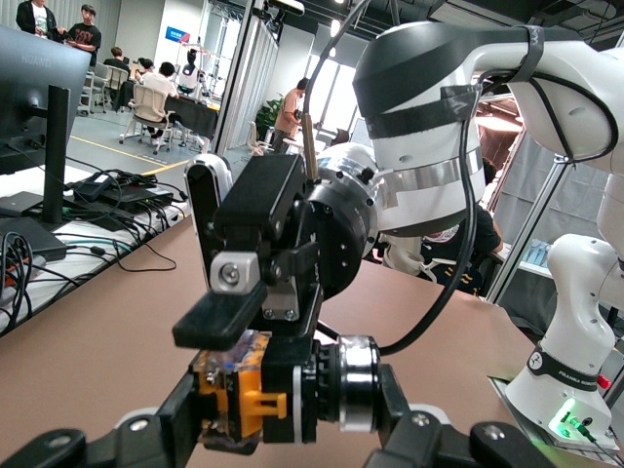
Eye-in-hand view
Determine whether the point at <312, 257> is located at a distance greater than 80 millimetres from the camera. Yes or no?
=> Yes.
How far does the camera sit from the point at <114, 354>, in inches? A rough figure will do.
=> It's roughly 24 inches from the lens.
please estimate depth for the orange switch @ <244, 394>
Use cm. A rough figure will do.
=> Around 13 centimetres.
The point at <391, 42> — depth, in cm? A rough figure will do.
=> Roughly 29 centimetres.
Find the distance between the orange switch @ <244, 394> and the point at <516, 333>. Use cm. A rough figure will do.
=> Around 140 centimetres.
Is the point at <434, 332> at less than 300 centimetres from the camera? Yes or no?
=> Yes.
